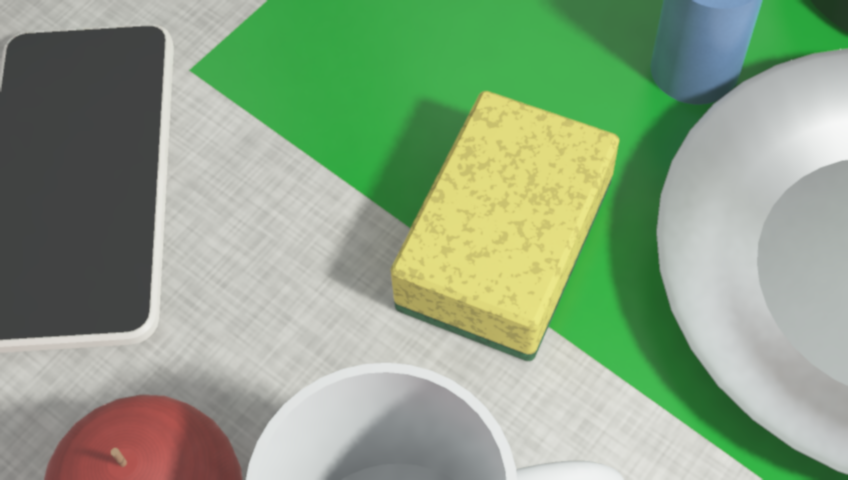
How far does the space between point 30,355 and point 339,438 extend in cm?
13.9

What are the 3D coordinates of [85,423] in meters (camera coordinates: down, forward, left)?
(0.060, 0.414, 0.110)

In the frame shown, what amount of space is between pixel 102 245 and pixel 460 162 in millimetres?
144

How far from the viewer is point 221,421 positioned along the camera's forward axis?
0.469 m

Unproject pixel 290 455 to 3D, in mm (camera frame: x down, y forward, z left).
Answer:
(68, 400, 42)

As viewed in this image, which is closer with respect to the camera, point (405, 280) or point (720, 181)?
point (405, 280)

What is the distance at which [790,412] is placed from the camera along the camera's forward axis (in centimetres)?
44.6

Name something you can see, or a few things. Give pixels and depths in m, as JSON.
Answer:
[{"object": "phone", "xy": [83, 185], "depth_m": 0.512}]

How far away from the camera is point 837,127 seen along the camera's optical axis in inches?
20.19

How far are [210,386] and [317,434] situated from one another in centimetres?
8.3

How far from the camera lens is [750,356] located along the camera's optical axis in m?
0.461

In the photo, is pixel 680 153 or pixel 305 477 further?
pixel 680 153

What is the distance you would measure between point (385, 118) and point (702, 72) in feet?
0.430

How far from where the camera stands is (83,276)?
19.36 inches

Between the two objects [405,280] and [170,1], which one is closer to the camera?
[405,280]

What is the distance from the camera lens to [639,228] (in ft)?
1.652

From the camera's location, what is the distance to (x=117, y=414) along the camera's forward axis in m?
0.412

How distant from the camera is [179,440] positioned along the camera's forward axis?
40.7cm
